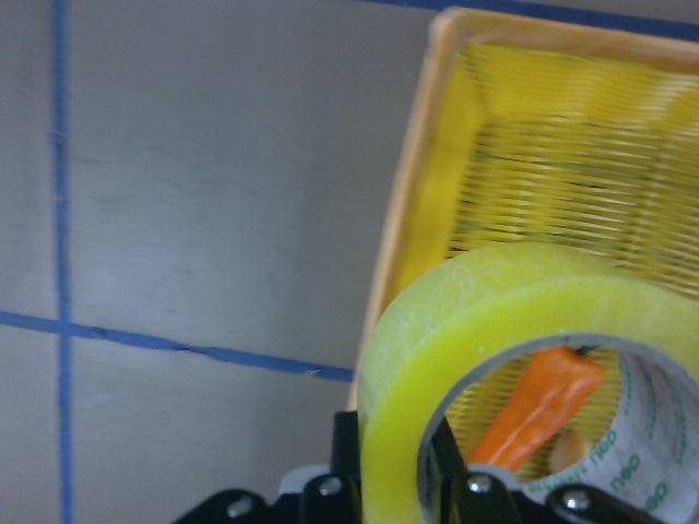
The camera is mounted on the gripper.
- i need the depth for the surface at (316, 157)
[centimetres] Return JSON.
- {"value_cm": 31.2}
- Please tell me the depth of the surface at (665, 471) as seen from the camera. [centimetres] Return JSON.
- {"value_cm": 15.9}
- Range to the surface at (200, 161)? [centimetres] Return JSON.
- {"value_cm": 31.9}
